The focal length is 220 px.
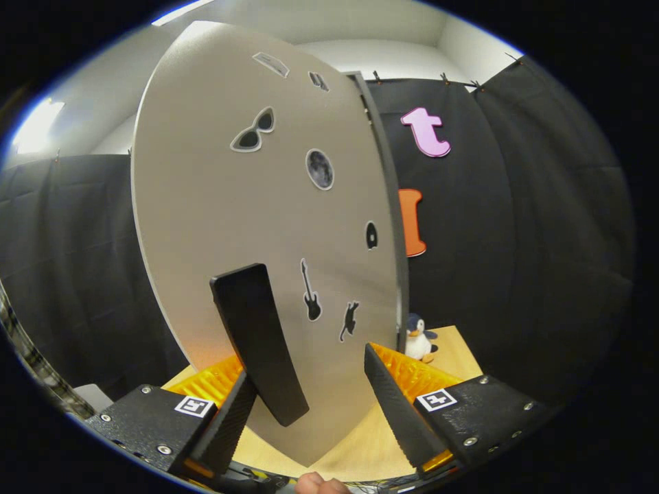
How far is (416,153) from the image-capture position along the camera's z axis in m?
0.757

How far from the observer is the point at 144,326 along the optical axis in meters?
0.805

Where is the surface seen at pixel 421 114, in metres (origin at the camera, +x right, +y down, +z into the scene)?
(0.396, -0.629, 0.722)

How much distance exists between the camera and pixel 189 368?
65.6 centimetres

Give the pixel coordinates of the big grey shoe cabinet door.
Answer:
(246,226)

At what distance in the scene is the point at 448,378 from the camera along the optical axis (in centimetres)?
8.3

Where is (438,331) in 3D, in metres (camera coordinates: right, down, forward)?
(0.447, 0.378, 0.771)

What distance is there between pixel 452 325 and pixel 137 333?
5.050ft

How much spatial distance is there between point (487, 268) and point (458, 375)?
50.5cm

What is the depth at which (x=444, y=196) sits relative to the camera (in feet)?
2.502

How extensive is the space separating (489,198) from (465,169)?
0.165 metres

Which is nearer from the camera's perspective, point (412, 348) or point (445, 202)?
point (412, 348)

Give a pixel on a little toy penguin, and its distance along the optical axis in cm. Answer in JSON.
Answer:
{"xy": [420, 337], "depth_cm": 59.2}

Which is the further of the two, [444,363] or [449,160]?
[449,160]

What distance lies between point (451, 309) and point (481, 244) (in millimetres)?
327

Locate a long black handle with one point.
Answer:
[259,343]

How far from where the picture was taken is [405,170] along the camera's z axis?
2.548 feet

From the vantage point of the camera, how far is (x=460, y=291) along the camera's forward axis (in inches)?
31.12

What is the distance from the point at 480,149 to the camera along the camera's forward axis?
697mm
